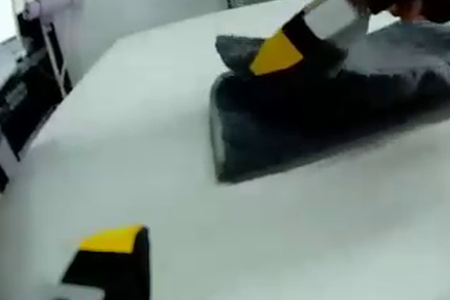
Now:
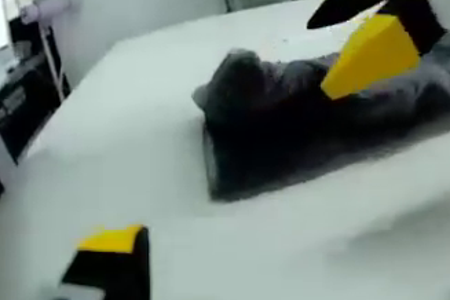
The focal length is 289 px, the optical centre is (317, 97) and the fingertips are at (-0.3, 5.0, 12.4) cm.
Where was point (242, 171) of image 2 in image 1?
[249, 152]
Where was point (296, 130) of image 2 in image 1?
[299, 115]
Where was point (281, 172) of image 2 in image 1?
[285, 158]
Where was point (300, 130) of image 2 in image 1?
[303, 115]
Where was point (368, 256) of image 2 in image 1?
[367, 248]
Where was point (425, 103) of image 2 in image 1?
[424, 92]
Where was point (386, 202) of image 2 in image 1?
[386, 192]
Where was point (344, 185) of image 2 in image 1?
[346, 173]
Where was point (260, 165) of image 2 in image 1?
[265, 149]
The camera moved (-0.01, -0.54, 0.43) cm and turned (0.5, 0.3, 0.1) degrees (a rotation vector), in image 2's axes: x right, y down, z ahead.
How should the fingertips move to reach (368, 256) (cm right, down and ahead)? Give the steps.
Same point in image 1: (367, 248)
Lens distortion: too large to triangulate
Depth ≈ 14.7 cm
Right of the camera ≈ 3.0 cm
Down from the camera ≈ 9.2 cm
Offset = (right, down, depth) - fingertips = (3.0, 9.2, 14.7) - (-0.3, 5.0, 12.4) = (3.3, 4.2, 2.3) cm
Would closing now pinch that exact spot? no
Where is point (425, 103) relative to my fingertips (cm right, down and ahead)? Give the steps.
Same point in image 1: (424, 92)
Lens distortion: small
Without the rotation = (424, 92) rotated by (-0.5, -0.3, -0.1) degrees = (422, 94)
Shift in y = 94 - 103 = -9 px, too small to triangulate
Depth ≈ 23.8 cm
Right of the camera ≈ 9.5 cm
Down from the camera ≈ 0.6 cm
Offset = (right, down, depth) - fingertips = (9.5, 0.6, 23.8) - (-0.3, 5.0, 12.4) = (9.8, -4.4, 11.4) cm
Would closing now pinch that exact spot? no
